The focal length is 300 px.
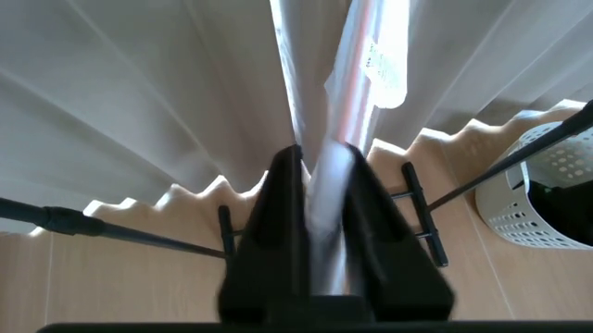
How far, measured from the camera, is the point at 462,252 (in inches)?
44.47

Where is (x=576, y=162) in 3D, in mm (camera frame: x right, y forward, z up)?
(1021, 1079, 19)

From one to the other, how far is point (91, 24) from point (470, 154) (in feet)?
4.412

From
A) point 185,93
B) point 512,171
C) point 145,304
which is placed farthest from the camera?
point 145,304

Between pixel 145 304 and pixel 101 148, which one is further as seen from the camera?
pixel 145 304

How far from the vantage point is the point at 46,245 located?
4.257 ft

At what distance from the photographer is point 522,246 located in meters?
1.116

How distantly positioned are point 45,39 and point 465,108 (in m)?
1.186

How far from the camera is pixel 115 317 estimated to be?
3.768 ft

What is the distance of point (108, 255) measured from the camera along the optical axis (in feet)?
4.110

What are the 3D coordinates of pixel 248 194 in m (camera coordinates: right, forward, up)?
(-0.195, 1.294, -0.117)

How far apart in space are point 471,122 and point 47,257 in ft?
6.295

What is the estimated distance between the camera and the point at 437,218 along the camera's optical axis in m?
1.188

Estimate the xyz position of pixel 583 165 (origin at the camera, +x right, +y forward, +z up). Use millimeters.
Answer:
(1027, 1063, 9)

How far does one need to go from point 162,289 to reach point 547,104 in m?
1.665

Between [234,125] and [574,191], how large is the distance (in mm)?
1105

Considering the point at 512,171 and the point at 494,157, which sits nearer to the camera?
the point at 512,171

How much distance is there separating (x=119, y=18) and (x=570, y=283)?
4.993 ft

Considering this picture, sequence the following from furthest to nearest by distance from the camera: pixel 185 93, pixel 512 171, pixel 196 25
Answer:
1. pixel 512 171
2. pixel 185 93
3. pixel 196 25

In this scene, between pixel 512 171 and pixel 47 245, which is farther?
pixel 47 245

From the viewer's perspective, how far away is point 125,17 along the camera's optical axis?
18.66 inches

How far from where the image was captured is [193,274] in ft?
3.907

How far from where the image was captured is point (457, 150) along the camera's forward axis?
1.288 metres
